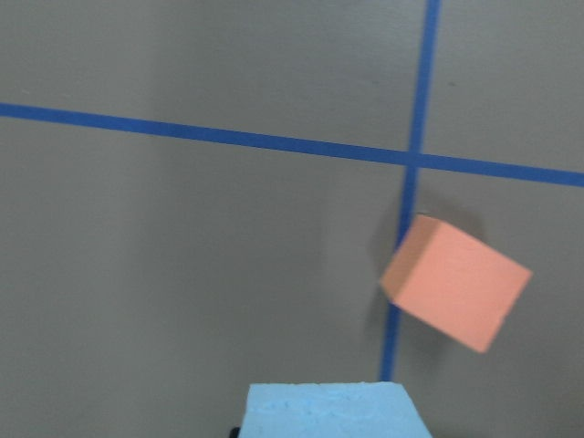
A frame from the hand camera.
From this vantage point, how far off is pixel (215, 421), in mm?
Roughly 335 millimetres.
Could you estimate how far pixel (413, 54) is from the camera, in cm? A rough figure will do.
Roughly 30 centimetres.
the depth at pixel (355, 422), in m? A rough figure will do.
Roughly 0.13 metres.
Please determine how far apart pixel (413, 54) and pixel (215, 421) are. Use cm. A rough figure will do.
Roughly 32 centimetres.
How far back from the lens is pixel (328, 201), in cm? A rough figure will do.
Roughly 31 centimetres.
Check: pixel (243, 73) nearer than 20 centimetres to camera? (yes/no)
No.
